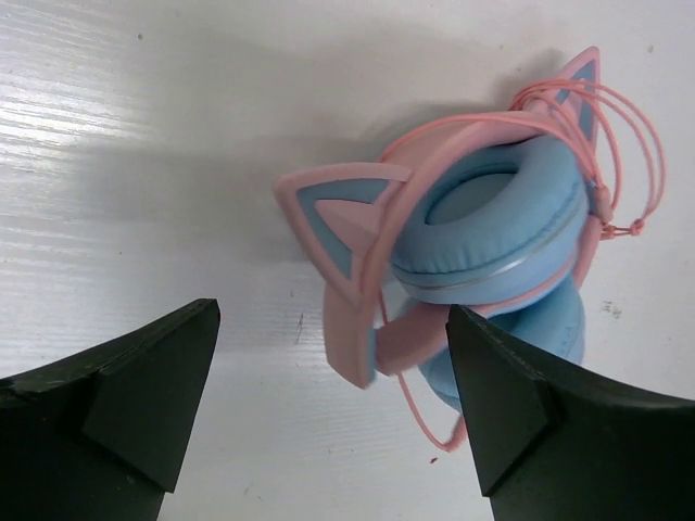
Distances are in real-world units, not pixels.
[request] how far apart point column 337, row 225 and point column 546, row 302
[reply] around 9.7 cm
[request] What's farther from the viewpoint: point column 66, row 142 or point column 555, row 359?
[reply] point column 66, row 142
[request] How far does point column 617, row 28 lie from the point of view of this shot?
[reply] around 23.0 cm
